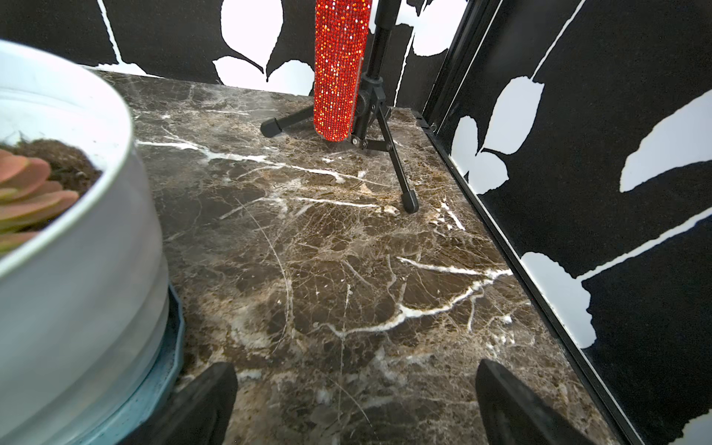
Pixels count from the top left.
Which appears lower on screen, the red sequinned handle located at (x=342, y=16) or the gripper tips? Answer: The gripper tips.
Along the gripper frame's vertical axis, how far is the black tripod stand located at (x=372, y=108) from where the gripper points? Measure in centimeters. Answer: 7.6 cm up.
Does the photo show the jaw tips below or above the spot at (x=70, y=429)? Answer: Above.
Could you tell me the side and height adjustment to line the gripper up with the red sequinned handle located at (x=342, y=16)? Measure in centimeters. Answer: 0.8 cm to the left, 13.1 cm up.
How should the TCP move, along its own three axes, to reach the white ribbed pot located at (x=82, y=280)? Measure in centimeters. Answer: 7.0 cm to the left, 4.8 cm up, 1.1 cm back.
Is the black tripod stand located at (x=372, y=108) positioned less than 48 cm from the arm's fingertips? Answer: Yes.
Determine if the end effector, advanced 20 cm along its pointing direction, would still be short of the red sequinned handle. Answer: No.
